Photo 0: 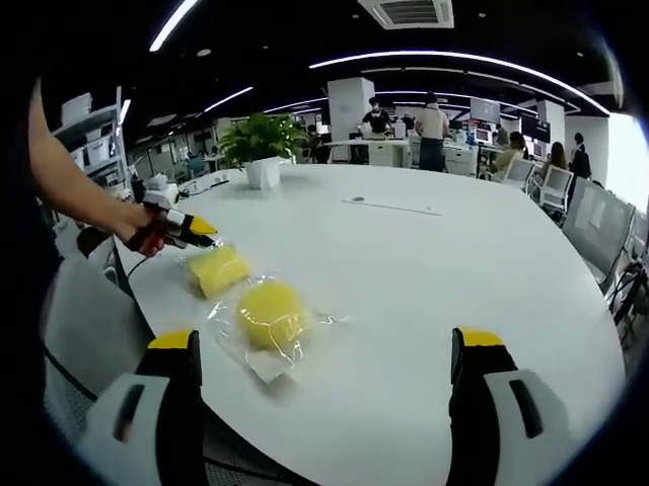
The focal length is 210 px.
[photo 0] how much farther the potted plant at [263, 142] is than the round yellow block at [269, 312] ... 0.519 m
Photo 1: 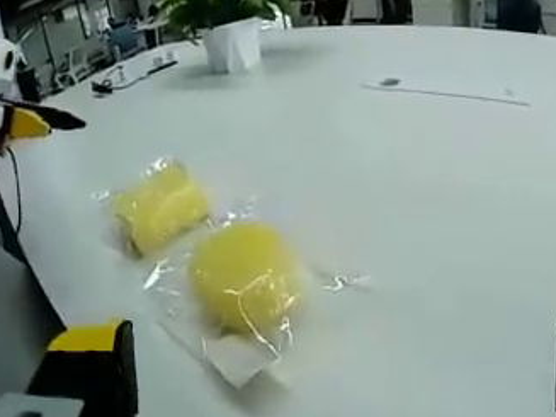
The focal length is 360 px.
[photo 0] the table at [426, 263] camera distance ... 0.328 m
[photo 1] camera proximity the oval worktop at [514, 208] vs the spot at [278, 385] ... the spot at [278, 385]
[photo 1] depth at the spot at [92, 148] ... 0.656 m
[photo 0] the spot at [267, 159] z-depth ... 0.794 m
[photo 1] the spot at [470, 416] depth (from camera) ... 0.157 m
